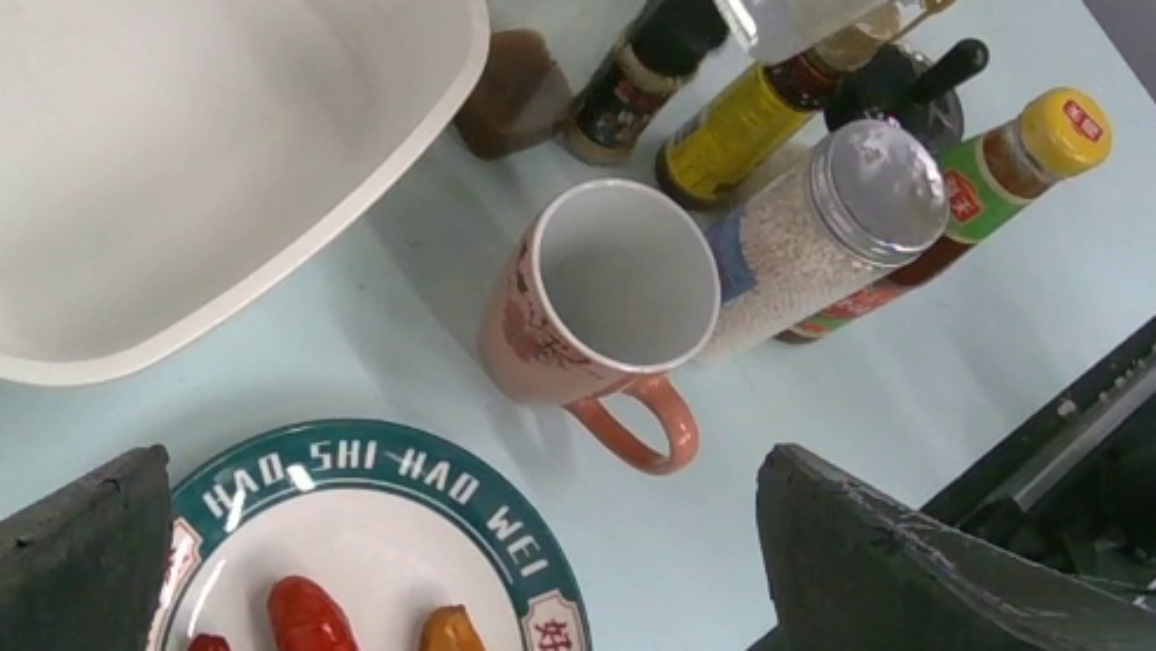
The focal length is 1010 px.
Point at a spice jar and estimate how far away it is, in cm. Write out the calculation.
Location: (848, 214)
Edges: (778, 179), (841, 296)
Apparent size = √((841 - 778)² + (296 - 179)²) = 133 px
Physical size ≈ 5.6 cm
Depth = focal length × physical size / apparent size = 1010 × 5.6 / 133 = 42.5 cm
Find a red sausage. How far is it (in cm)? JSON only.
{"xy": [310, 624], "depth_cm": 38.4}
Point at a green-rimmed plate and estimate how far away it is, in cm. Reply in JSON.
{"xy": [345, 502], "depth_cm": 42.4}
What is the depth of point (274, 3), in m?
0.50
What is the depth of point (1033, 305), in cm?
60.6
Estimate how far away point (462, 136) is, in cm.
51.1
